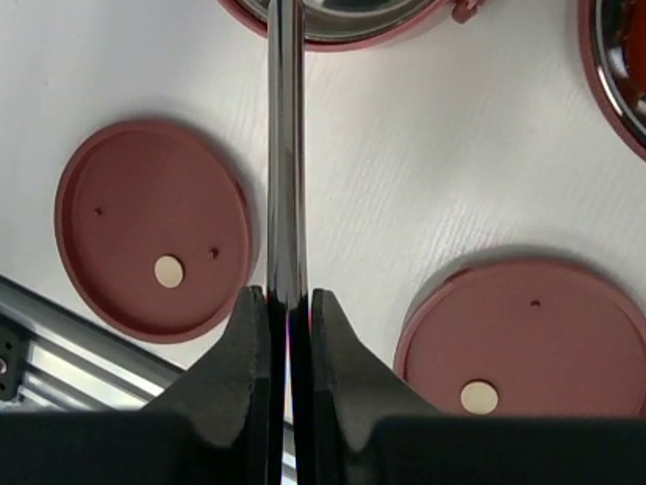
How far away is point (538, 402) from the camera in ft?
1.173

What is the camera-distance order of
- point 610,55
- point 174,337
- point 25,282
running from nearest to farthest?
point 610,55
point 174,337
point 25,282

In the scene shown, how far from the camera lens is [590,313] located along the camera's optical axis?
33.5cm

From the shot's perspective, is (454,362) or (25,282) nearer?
(454,362)

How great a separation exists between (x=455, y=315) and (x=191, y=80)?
0.207m

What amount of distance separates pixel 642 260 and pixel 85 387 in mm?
386

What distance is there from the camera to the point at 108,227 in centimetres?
40.2

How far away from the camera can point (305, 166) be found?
0.357 metres

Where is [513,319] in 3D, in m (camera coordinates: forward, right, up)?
(0.346, 0.106, -0.043)

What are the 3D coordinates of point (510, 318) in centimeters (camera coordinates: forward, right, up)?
(34.6, 10.5, -4.2)

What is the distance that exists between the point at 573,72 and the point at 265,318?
0.816 feet

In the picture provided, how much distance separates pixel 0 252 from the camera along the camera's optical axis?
444mm

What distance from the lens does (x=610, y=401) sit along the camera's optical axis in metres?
0.347

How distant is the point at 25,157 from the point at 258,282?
0.607 ft

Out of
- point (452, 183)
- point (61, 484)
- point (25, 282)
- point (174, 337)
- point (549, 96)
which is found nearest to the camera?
point (61, 484)

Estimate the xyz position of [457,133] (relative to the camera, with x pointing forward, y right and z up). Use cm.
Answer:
(32.8, 7.2, 5.8)

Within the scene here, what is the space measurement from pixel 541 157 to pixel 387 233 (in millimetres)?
94

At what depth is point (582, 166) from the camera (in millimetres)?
317

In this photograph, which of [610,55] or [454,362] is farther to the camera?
[454,362]

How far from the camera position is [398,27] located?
0.258 metres

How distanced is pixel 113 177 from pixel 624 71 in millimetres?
297

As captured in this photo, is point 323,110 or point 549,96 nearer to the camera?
point 549,96

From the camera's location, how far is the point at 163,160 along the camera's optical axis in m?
0.374
